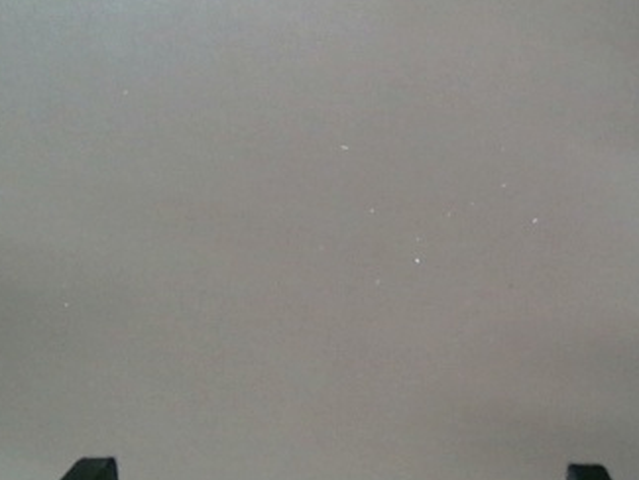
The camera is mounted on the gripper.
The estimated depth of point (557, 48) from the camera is 52.8cm.
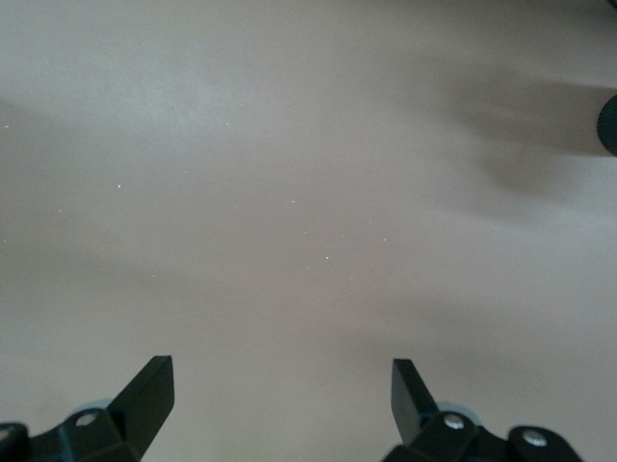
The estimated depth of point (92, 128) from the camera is 55.6cm.
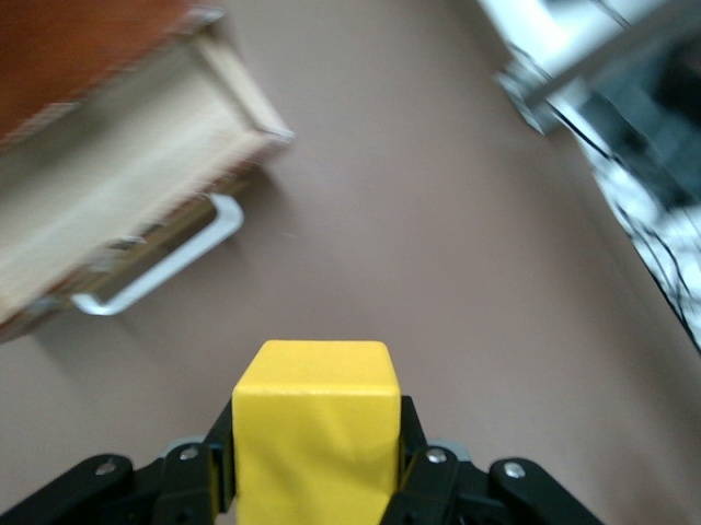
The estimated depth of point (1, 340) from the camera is 36.2cm.
